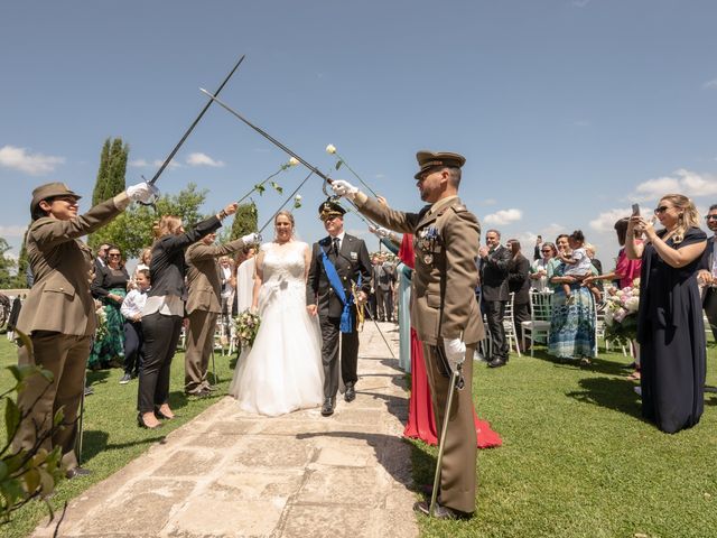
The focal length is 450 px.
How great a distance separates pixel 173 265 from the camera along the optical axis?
5.04 meters

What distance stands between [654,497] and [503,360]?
5.02 metres

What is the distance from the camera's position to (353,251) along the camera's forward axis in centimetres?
579

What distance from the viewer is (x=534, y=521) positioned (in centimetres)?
276

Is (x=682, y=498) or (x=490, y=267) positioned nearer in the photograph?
(x=682, y=498)

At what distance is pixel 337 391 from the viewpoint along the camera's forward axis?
582 cm

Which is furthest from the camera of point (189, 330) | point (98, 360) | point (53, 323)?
point (98, 360)

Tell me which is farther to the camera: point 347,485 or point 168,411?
point 168,411

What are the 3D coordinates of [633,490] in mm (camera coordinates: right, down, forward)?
(1949, 1568, 3193)

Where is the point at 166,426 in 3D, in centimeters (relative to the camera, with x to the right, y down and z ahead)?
(-204, 167, 479)

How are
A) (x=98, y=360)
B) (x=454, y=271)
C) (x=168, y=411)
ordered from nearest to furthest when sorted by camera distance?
(x=454, y=271) < (x=168, y=411) < (x=98, y=360)

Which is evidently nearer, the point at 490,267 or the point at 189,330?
the point at 189,330

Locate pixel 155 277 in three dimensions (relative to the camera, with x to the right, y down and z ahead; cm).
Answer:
(-226, 9, 500)

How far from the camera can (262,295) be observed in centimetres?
598

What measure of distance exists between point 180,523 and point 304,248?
366cm

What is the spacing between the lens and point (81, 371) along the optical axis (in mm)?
3762

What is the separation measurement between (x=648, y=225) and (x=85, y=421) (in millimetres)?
6288

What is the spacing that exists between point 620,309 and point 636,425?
6.88 ft

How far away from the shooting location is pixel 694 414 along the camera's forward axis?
447 centimetres

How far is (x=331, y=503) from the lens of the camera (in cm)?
302

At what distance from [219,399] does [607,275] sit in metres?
6.29

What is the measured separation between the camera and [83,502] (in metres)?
3.10

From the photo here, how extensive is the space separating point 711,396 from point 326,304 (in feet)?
16.5
